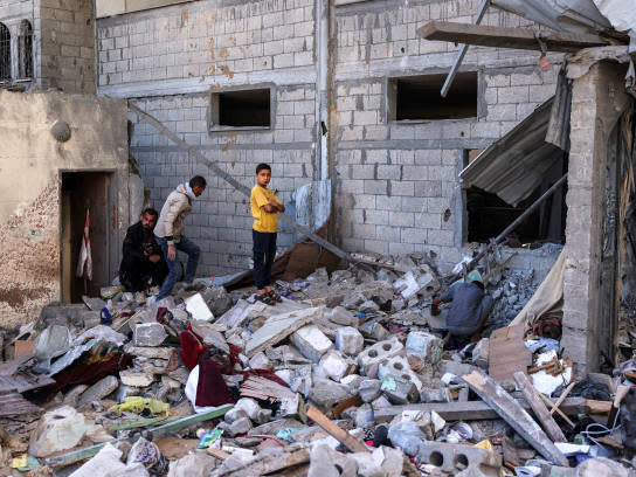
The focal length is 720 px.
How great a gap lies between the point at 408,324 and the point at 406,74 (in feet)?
12.2

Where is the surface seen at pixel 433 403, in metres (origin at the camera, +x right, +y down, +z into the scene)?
(0.97, 1.40, 6.12)

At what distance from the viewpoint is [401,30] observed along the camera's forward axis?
401 inches

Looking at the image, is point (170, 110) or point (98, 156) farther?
point (170, 110)

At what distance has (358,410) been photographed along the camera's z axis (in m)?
6.09

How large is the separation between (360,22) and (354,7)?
0.26m

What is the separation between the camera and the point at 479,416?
5.85 meters

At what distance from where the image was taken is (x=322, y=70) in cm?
1100

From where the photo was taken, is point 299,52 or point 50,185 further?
point 299,52

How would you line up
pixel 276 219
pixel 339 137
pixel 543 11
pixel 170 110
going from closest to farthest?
pixel 543 11 < pixel 276 219 < pixel 339 137 < pixel 170 110

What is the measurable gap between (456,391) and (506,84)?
455cm

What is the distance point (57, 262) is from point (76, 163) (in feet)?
4.39

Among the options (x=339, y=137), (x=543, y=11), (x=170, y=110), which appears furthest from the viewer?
(x=170, y=110)

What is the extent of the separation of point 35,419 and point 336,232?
5.81 m

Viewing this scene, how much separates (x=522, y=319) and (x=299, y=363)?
7.33 ft

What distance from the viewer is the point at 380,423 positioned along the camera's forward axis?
586cm

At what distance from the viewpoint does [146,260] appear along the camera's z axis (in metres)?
9.42

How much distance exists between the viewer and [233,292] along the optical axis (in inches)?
389

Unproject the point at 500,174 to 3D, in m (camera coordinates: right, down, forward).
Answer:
(2.05, -0.71, 8.11)

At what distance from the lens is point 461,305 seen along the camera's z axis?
8.06 metres

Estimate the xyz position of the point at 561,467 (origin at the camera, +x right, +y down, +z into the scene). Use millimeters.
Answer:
(1695, 1589, 5040)

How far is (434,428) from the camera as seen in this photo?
5.66m

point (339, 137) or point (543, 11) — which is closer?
point (543, 11)
